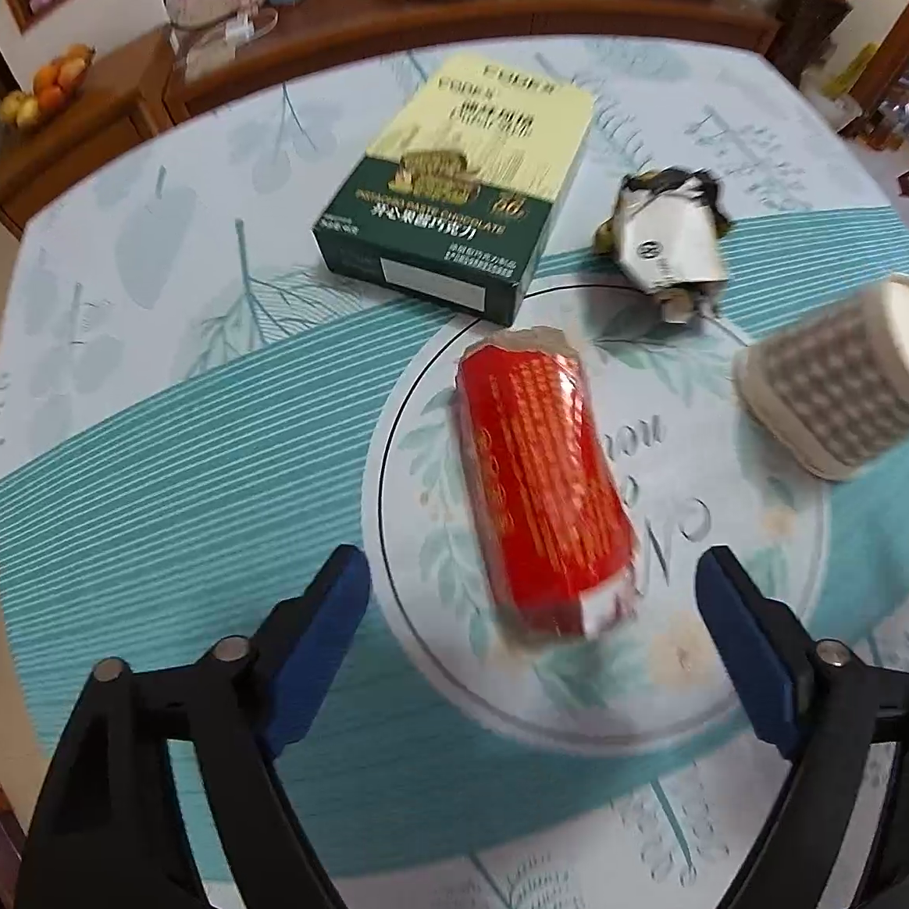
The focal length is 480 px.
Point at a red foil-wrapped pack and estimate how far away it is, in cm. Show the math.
Position in the image: (541, 491)
Edge pixels: (509, 331), (580, 638)
Size in the image = sqrt((580 - 509)^2 + (638 - 331)^2) = 315 px
Physical size ≈ 10.0 cm
Distance from the camera = focal length * physical size / size in the image = 480 * 10.0 / 315 = 15.2 cm
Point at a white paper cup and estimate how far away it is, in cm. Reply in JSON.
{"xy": [850, 382], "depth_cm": 14.5}
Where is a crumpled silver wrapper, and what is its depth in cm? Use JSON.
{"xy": [670, 233], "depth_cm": 16.4}
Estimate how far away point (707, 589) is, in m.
0.107
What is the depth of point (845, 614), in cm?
17.3
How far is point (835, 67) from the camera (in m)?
1.184
